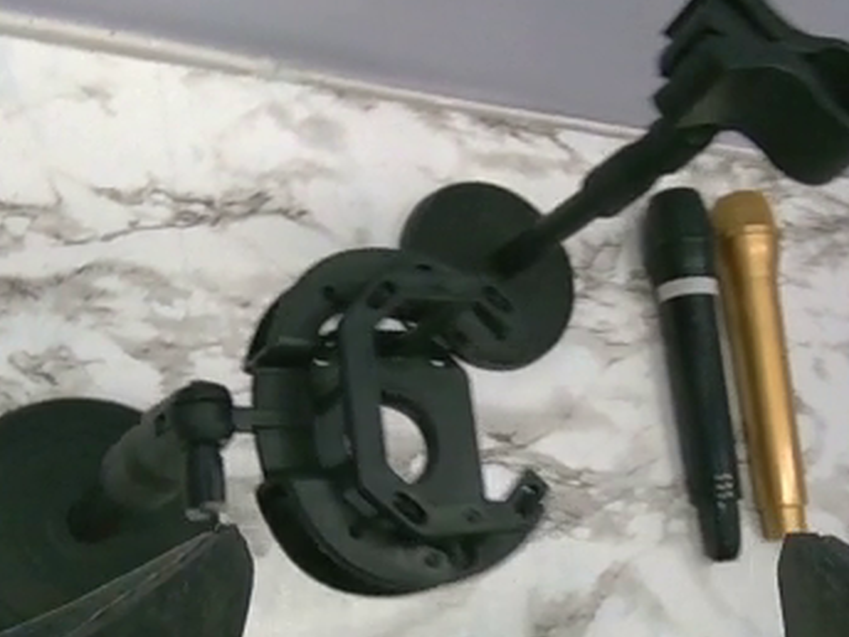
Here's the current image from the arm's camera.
Would a person carrying the round-based stand at (465,220) over to the shock-mount stand at (70,492) have to move it toward the right or the left side of the photo?
Answer: left
In the image, to move the round-based stand at (465,220) to the shock-mount stand at (70,492), is the direction down or up?
Answer: down
